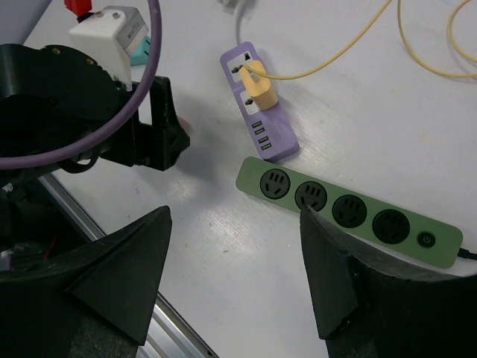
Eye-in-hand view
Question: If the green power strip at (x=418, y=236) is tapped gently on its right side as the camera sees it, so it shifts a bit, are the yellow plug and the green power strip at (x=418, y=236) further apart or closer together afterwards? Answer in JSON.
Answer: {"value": "closer together"}

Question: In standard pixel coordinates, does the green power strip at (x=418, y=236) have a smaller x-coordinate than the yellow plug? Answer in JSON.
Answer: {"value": "no"}

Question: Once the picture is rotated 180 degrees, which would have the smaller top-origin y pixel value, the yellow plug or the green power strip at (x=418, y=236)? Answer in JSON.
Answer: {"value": "the green power strip"}

